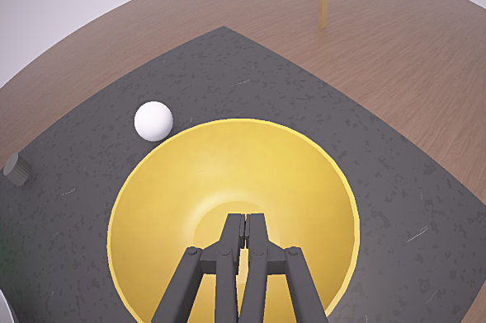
In the plane normal to the approach direction, the tool must move to align with pixel (418, 215) by 139mm right and 29mm down.
If you compare the ball and the cap, the one nearest the gripper jaws is the ball.
For the tool tip to get to pixel (253, 133), move it 3mm right, 28mm up and 70mm forward.
